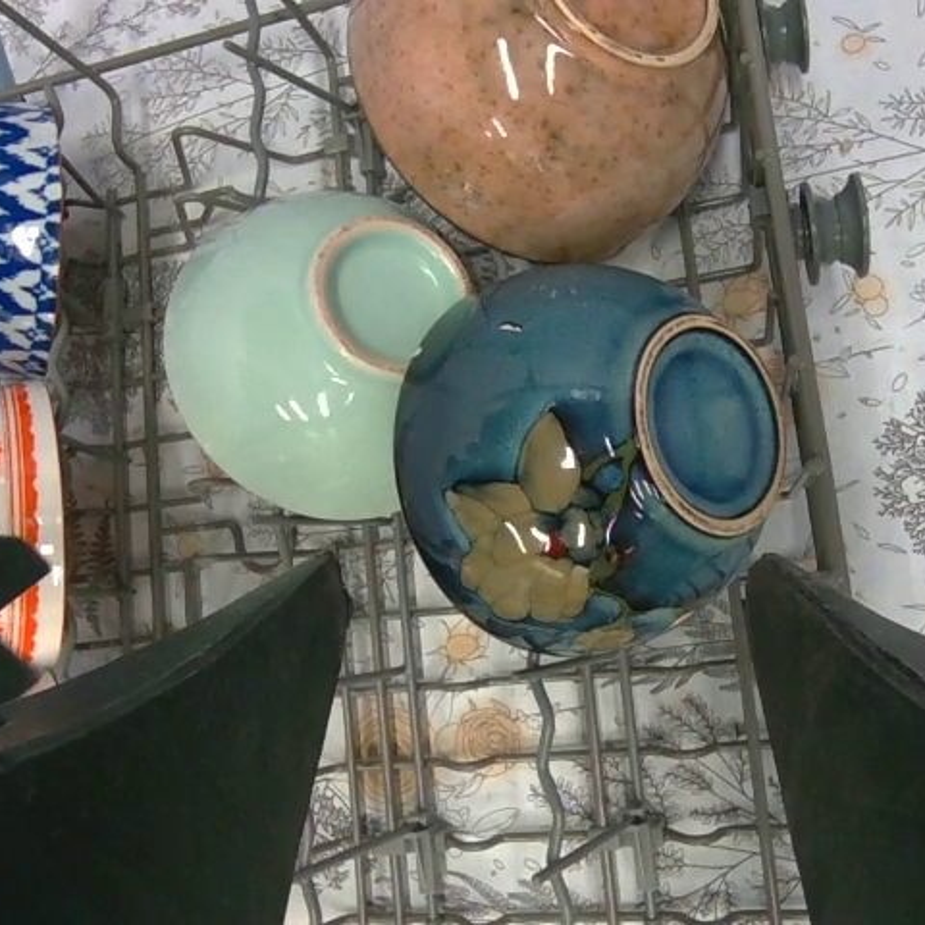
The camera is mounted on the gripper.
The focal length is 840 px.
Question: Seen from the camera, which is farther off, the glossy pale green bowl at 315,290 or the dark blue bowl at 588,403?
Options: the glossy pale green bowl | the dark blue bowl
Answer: the glossy pale green bowl

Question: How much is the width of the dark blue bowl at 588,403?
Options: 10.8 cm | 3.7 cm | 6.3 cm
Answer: 10.8 cm

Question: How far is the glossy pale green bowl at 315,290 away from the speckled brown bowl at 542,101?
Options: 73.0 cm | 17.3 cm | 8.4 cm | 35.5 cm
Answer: 8.4 cm

